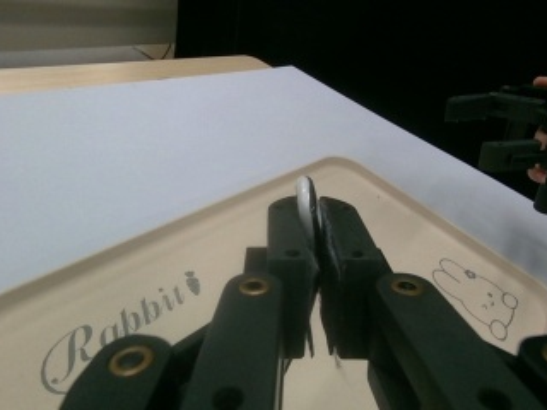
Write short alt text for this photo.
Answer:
Black gripper jaws pinching a slim silvery object above a beige printed tray.
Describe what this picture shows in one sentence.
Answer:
A black robotic gripper holds a thin, shiny object over a beige tray printed with a word and a cartoon animal, on a white surface.
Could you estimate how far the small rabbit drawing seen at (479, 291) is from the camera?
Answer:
32.1cm
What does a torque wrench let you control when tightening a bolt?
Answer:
How much torque is applied
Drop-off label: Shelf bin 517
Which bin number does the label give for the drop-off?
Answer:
Bin 517
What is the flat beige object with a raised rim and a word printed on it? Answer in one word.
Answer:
Tray
